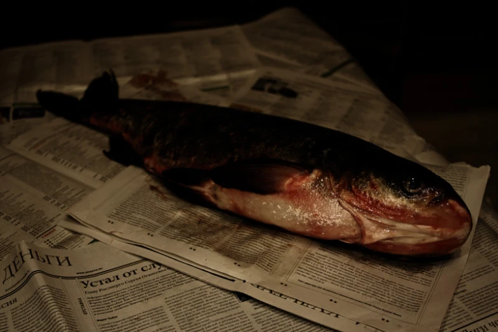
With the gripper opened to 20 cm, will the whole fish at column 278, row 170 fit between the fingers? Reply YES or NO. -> YES
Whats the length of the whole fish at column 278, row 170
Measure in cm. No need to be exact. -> About 53 cm.
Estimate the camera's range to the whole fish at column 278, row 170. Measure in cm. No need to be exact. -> Depth: 81 cm.
